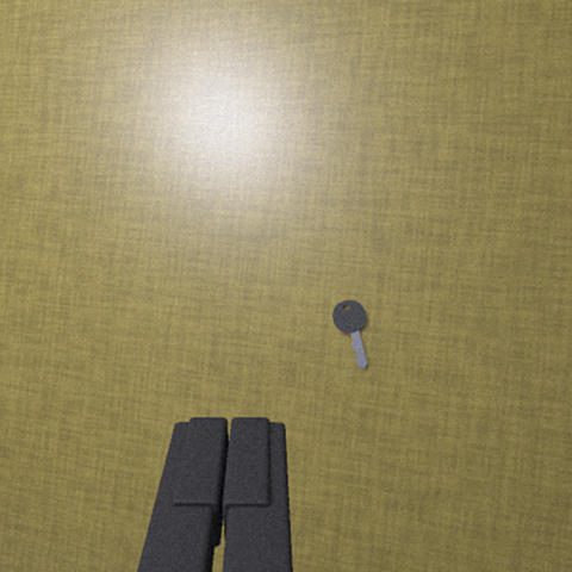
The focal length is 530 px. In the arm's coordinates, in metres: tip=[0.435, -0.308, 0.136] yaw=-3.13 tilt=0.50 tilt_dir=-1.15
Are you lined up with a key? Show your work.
Key: pixel (352, 325)
Going straight down, the gripper lands at: (324, 365)
Offset right in the picture ~ 0.018 m
Offset up in the picture ~ 0.025 m
Picture right, in the arm's axes = (cos(yaw), sin(yaw)) = (cos(-3.13), sin(-3.13)) = (-1.000, -0.012)
Picture up, in the arm's axes = (-sin(yaw), cos(yaw)) = (0.012, -1.000)
Move = offset right * picture right + offset up * picture up = 0.018 * (-1.000, -0.012) + 0.025 * (0.012, -1.000) = (-0.018, -0.025) m
New position = tip + move = (0.435, -0.308) + (-0.018, -0.025) = (0.417, -0.333) m
Length of the move = sqrt((-0.018)**2 + (-0.025)**2) = 0.031 m
Lined up (within 0.02 m)? 0.031 >= 0.02, so no
